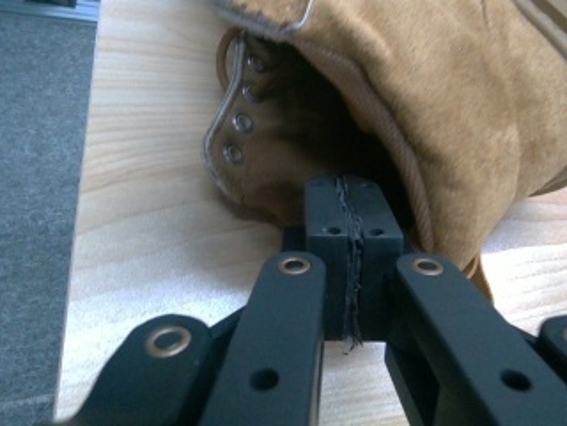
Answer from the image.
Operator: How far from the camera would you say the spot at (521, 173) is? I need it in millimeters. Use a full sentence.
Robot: The spot at (521, 173) appears at a camera distance of 117 mm.
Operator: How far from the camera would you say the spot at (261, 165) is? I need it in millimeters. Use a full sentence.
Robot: The spot at (261, 165) appears at a camera distance of 128 mm.
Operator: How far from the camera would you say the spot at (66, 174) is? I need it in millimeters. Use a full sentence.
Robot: The spot at (66, 174) appears at a camera distance of 848 mm.
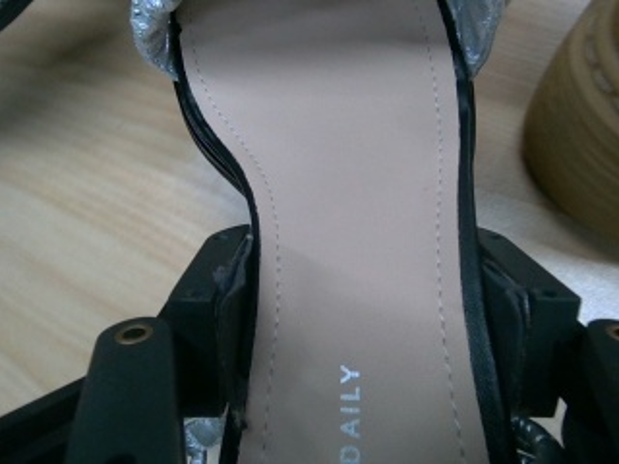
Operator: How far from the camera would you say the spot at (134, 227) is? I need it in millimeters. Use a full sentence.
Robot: The spot at (134, 227) appears at a camera distance of 188 mm.
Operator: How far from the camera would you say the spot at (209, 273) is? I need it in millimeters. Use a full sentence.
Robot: The spot at (209, 273) appears at a camera distance of 76 mm.
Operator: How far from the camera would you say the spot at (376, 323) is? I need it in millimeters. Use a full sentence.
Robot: The spot at (376, 323) appears at a camera distance of 76 mm.
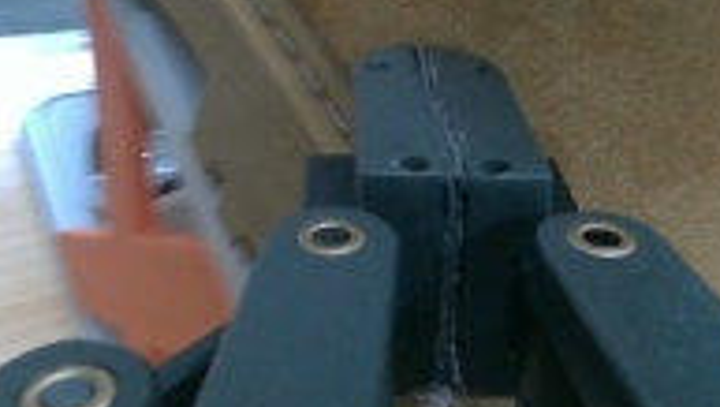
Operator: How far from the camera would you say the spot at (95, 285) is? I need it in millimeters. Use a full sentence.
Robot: The spot at (95, 285) appears at a camera distance of 292 mm.
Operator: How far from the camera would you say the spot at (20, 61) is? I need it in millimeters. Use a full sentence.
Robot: The spot at (20, 61) appears at a camera distance of 392 mm.
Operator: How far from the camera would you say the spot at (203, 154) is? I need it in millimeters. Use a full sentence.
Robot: The spot at (203, 154) appears at a camera distance of 168 mm.
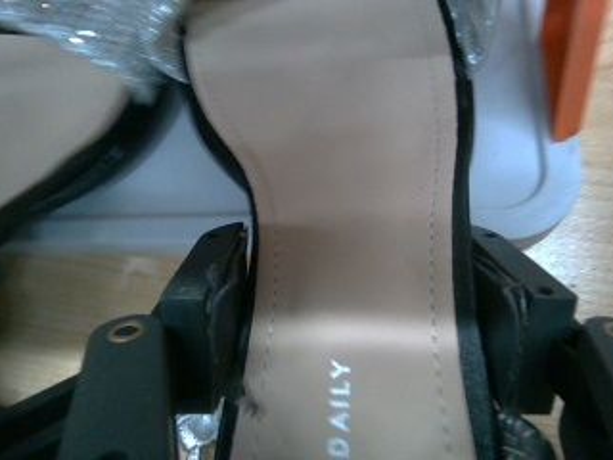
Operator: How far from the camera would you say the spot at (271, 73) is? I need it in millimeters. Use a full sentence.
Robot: The spot at (271, 73) appears at a camera distance of 100 mm.
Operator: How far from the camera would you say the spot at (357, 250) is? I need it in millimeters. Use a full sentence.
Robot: The spot at (357, 250) appears at a camera distance of 81 mm.
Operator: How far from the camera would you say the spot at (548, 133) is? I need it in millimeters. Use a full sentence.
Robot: The spot at (548, 133) appears at a camera distance of 120 mm.
